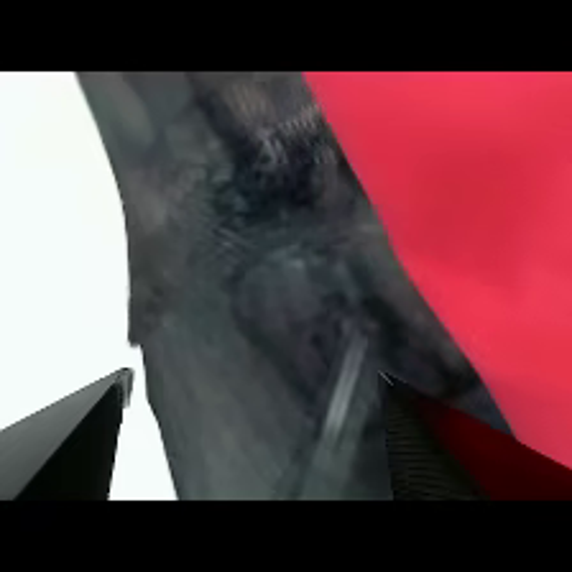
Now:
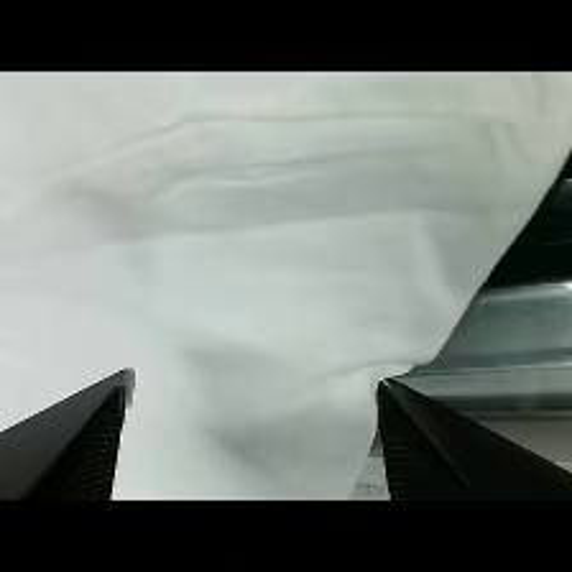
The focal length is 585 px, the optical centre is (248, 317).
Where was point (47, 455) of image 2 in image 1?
on the gripper
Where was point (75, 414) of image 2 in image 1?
on the gripper
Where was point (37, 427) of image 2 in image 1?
on the gripper
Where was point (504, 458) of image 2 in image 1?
on the gripper
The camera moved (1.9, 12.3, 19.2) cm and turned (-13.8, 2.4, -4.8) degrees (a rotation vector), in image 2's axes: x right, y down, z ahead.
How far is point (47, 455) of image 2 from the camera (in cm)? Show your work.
In image 1: it moves with the camera, so can't triangulate
Depth ≈ 7.9 cm
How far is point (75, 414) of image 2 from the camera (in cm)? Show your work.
In image 1: it moves with the camera, so can't triangulate
Depth ≈ 9.3 cm
